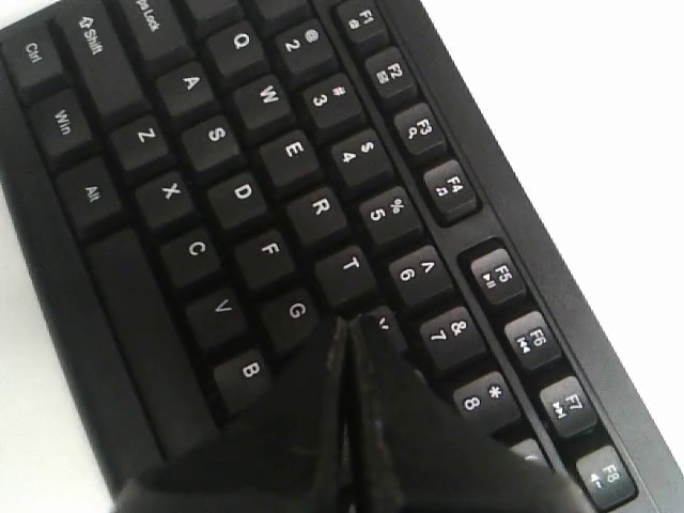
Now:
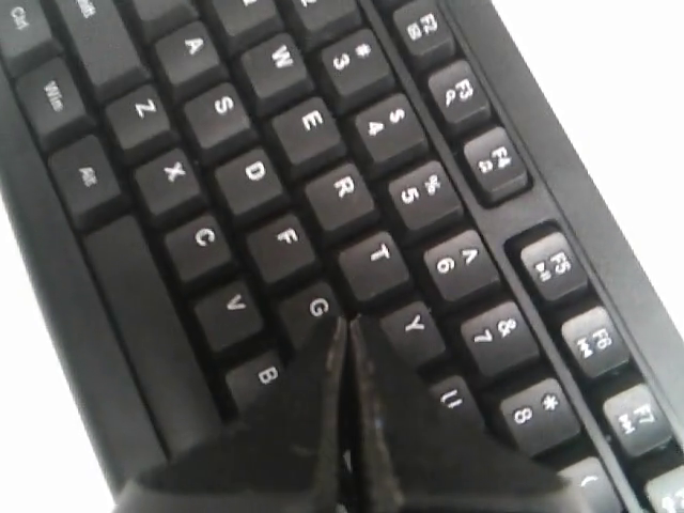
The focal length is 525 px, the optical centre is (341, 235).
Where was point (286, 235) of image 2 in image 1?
[270, 247]
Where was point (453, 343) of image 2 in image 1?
[413, 342]
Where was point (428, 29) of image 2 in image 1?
[394, 75]
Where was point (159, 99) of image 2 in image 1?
[159, 128]
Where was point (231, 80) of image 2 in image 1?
[223, 113]
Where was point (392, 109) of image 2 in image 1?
[363, 142]
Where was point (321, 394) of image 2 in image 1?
on the gripper
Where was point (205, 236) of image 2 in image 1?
[197, 248]
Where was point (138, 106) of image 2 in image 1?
[140, 133]
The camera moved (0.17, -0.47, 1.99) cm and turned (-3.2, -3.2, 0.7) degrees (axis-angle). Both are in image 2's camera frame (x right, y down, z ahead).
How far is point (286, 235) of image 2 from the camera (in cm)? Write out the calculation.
Match in image 1: (270, 247)
Lens distortion: small
Corrected for the turn = (270, 247) rotated by (3.2, 3.2, -0.7) degrees = (300, 218)
Shift in y = 218 - 235 = -17 px
Pixels from centre = 218 - 235 = -17 px
Depth = (focal length * move down - pixels from centre * move ahead) / shift = (525 * (-0.47) - (-17) * 1.99) / (-17) = (-246.75 - (-33.83)) / (-17) = -212.92 / (-17) = 12.5 cm
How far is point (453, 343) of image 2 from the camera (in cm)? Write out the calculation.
Match in image 1: (413, 342)
Lens distortion: small
Corrected for the turn = (413, 342) rotated by (3.2, 3.2, -0.7) degrees = (443, 312)
Shift in y = 312 - 343 = -31 px
Pixels from centre = 312 - 235 = 77 px
Depth = (focal length * move down - pixels from centre * move ahead) / shift = (525 * (-0.47) - 77 * 1.99) / (-31) = (-246.75 - 153.23) / (-31) = -399.98 / (-31) = 12.9 cm
